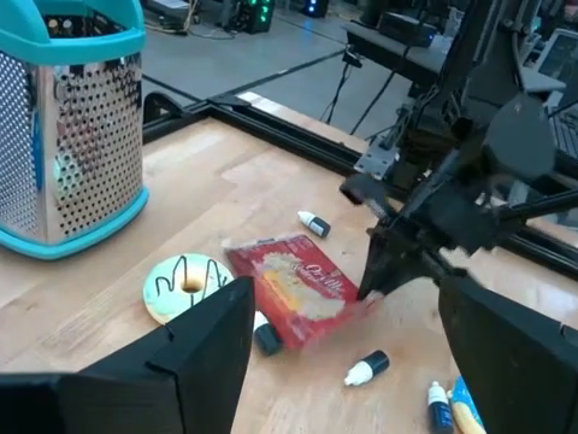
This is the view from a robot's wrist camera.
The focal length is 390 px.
Operator: In a horizontally mirrored copy of this shot, the grater at column 59, row 193 sits on which side of the small bottle at column 372, row 365, left or right?
Robot: Right.
Operator: If the small bottle at column 372, row 365 were turned to face toward the grater at column 59, row 193, which way would it face in the image, left or right?
Robot: Left.
